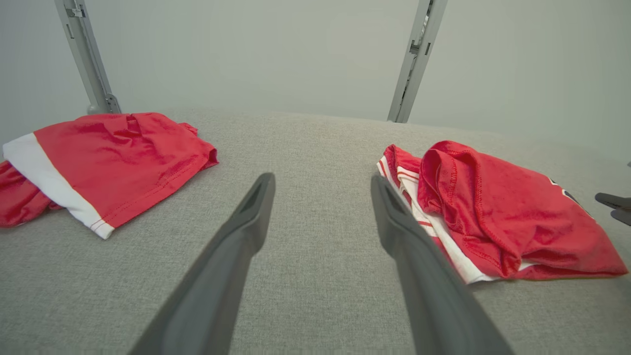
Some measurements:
Please tell me whether the spot at (407, 262) or the spot at (528, 325) is farther from the camera.
Answer:
The spot at (528, 325) is the farther one.
Can you measure the spot at (314, 284) to the spot at (528, 325)?
Answer:
About 0.181 m apart.
Is the spot at (355, 126) nearer to the point the photo was taken from than the spot at (314, 284)? True or false?
Answer:
False
is the spot at (139, 43) further away than 1.1 m from cam
True or false?
Answer:
False
